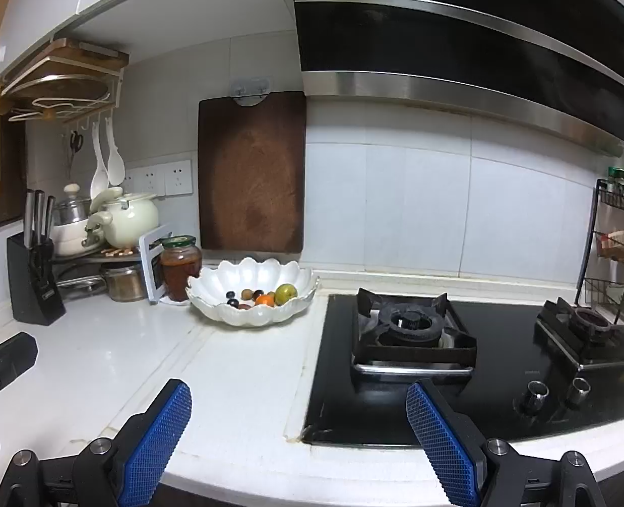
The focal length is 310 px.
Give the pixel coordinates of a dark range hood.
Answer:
[471,33]

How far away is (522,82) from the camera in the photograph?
18.85 inches

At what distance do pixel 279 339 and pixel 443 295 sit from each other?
337 millimetres

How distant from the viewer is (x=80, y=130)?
65.0 cm

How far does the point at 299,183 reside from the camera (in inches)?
27.91

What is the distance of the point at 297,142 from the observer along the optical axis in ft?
2.25

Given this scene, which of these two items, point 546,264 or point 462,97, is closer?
point 462,97

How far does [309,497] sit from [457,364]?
0.31m

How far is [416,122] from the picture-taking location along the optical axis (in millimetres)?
666

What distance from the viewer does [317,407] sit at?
1.218 ft

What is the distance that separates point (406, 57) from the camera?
507 millimetres

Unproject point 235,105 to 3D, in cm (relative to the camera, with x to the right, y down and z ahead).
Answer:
(-17.8, -36.3, 67.7)

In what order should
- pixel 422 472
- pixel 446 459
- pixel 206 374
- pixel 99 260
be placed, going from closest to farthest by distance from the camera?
pixel 446 459 → pixel 422 472 → pixel 206 374 → pixel 99 260

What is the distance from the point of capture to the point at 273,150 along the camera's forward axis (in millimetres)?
697

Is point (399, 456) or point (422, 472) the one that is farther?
point (399, 456)

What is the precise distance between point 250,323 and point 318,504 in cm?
36.6

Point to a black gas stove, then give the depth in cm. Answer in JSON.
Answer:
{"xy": [471, 376], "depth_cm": 42.8}

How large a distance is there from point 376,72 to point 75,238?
31.66 inches

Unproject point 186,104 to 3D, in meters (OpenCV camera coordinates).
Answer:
(-0.321, -0.404, 0.708)
